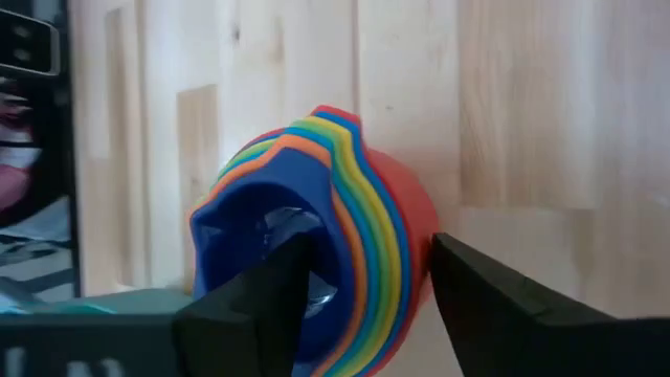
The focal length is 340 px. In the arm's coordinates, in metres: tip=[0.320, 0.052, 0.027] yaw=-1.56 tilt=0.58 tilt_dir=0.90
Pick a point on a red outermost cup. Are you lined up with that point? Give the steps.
Red outermost cup: at (406, 225)
Where the gripper would land: (370, 248)
Gap right in the image ≈ 0.015 m
Gap up in the image ≈ 0.009 m
Image right, in the arm's axes = (cos(yaw), sin(yaw)) = (cos(-1.56), sin(-1.56)) = (0.011, -1.000)
Image up, in the arm's axes = (-sin(yaw), cos(yaw)) = (1.000, 0.011)
Move = gap right × image right + gap up × image up = 0.015 × (0.011, -1.000) + 0.009 × (1.000, 0.011) = (0.009, -0.015) m
Target = tip + move = (0.320, 0.052) + (0.009, -0.015) = (0.329, 0.037) m
Distance to move = √(0.009² + (-0.015)²) = 0.017 m
Lined up (within 0.02 m)? 0.017 < 0.02, so yes
